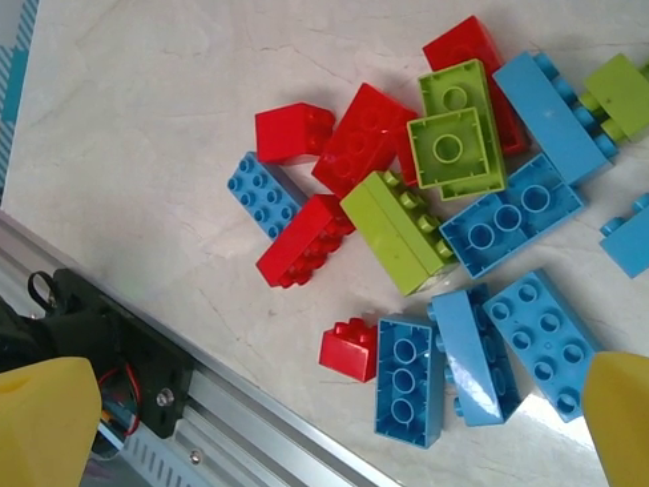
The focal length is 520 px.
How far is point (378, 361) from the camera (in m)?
0.28
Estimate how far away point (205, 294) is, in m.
0.40
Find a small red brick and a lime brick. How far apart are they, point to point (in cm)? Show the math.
Small red brick: pixel (350, 349), depth ≈ 28.8 cm
Lime brick: pixel (399, 225), depth ≈ 27.4 cm
Offset in the image plane ≈ 7.4 cm
Depth offset = 28.8 - 27.4 = 1.4 cm
Total distance = √(offset in the image plane² + depth offset²) = √(7.4² + 1.4²) = 7.5 cm
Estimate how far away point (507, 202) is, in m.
0.26
